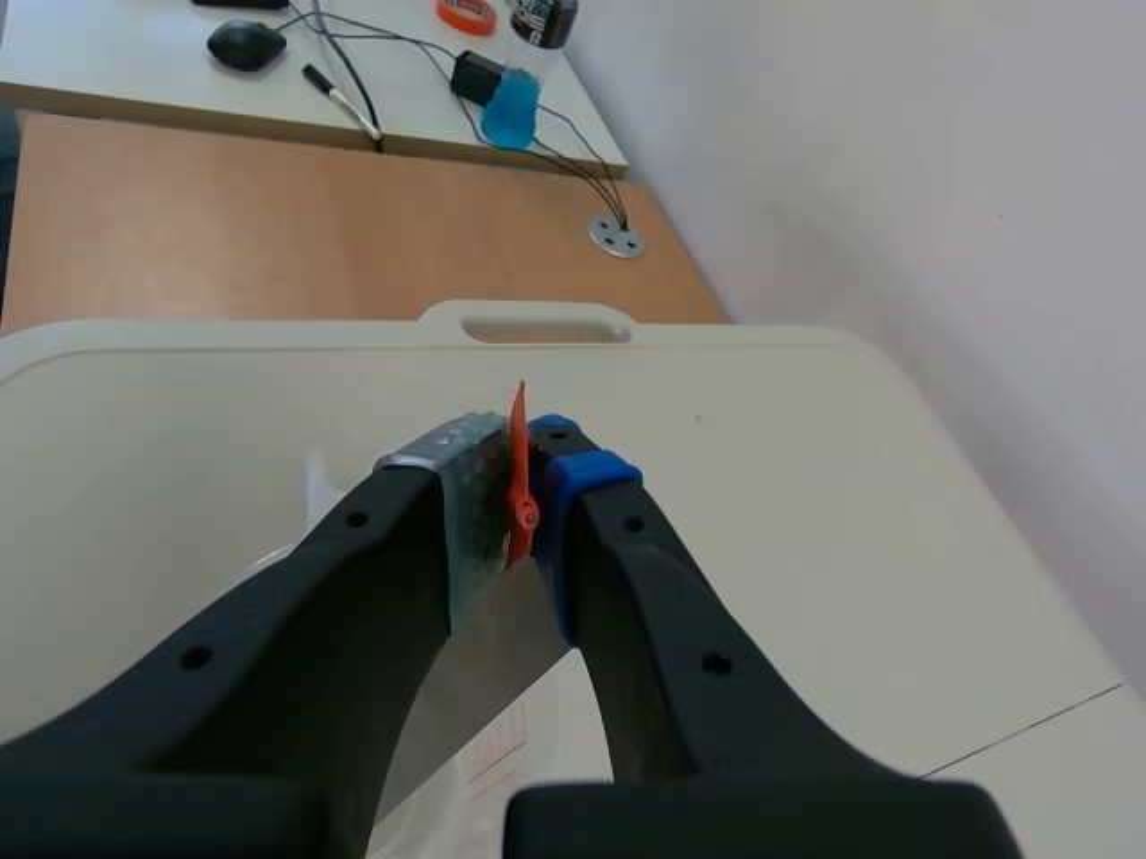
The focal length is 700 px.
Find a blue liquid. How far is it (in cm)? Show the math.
Pixel: (511, 111)
Opposite edges: (505, 147), (514, 71)
Size in the image = √((514 − 505)² + (147 − 71)²) = 77 px
True size ≈ 8.8 cm
Depth = focal length × true size ÷ size in the image = 700 × 8.8 ÷ 77 = 80.0 cm
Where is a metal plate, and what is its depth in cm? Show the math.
Pixel: (622, 242)
Opposite edges: (588, 224), (643, 249)
Size in the image = √((643 − 588)² + (249 − 224)²) = 60 px
True size ≈ 7.5 cm
Depth = focal length × true size ÷ size in the image = 700 × 7.5 ÷ 60 = 87.5 cm
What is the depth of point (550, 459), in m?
0.111
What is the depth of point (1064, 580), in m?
0.545
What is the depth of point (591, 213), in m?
0.880
